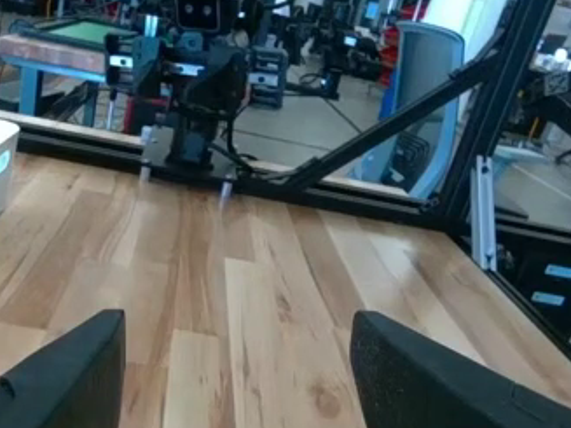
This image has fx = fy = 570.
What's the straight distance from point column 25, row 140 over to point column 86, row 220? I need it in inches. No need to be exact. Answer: 9 inches
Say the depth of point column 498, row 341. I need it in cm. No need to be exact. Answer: 54 centimetres
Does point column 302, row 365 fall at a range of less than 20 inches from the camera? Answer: Yep
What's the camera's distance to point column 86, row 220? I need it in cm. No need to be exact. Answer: 55 centimetres
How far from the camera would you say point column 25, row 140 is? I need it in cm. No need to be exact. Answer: 69 centimetres
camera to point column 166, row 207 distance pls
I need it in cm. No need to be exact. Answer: 64 centimetres
